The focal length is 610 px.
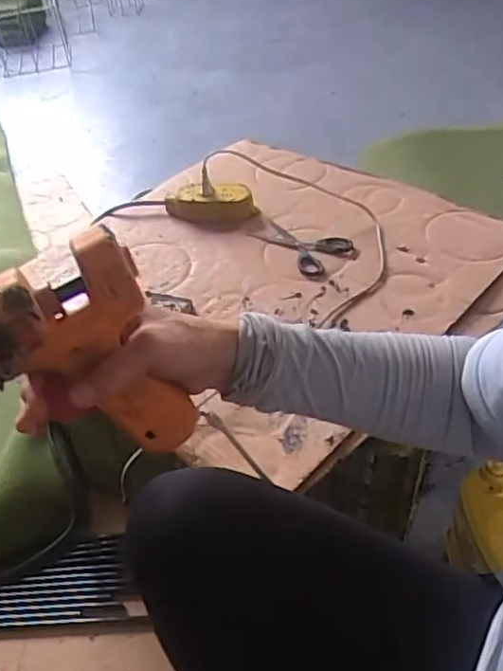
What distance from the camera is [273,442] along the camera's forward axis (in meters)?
0.63

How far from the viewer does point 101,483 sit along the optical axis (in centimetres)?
94.4

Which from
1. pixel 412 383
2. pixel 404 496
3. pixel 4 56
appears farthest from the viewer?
pixel 4 56

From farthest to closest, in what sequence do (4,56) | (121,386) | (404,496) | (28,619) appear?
(4,56)
(28,619)
(404,496)
(121,386)

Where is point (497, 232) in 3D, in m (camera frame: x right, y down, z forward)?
(0.334, -0.139, 0.851)

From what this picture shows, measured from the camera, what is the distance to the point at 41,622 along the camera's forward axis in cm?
83.1

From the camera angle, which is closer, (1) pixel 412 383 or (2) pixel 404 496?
(1) pixel 412 383

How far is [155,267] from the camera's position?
0.85 metres

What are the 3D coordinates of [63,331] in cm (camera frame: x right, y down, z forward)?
(-10.3, -0.2, 32.8)

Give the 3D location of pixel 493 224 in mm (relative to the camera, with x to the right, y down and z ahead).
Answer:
(334, -153, 868)

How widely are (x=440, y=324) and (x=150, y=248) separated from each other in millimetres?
419

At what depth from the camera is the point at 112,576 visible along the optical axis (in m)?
0.87

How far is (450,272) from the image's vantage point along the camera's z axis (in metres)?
0.80

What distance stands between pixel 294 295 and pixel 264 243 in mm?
126

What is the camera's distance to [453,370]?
439 millimetres

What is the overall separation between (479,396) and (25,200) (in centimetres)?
153.2

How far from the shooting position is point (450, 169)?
1.84 meters

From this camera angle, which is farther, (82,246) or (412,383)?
(412,383)

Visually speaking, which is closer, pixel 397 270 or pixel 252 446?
pixel 252 446

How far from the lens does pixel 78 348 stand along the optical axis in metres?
0.34

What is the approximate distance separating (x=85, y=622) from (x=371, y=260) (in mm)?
646

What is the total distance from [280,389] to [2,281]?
192 millimetres

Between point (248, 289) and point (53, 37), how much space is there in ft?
6.82
